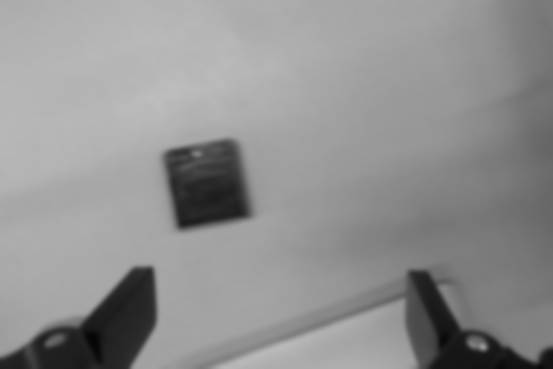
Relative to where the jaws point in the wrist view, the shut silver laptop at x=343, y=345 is 19.4 centimeters down.
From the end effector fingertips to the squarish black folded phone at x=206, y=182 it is 29.1 centimeters.
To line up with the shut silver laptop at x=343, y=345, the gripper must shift right.
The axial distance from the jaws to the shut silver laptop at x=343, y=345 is 24.8 centimeters.
